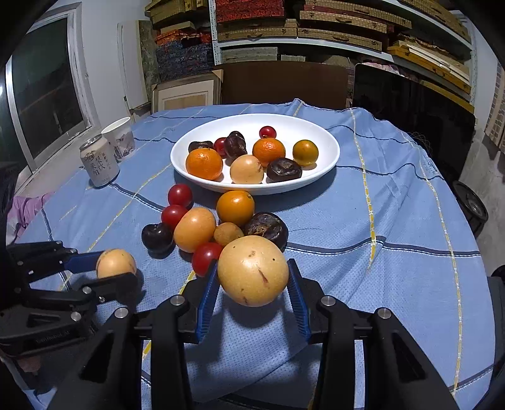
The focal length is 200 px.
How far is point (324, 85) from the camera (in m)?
0.95
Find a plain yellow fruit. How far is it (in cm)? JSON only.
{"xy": [195, 229], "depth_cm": 16.2}
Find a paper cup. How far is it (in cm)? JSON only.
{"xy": [118, 133], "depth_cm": 30.3}
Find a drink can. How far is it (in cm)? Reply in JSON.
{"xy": [97, 154], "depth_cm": 24.8}
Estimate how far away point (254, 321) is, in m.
0.14
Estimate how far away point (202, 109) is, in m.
0.56
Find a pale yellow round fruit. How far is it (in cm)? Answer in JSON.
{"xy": [253, 272], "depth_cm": 9.7}
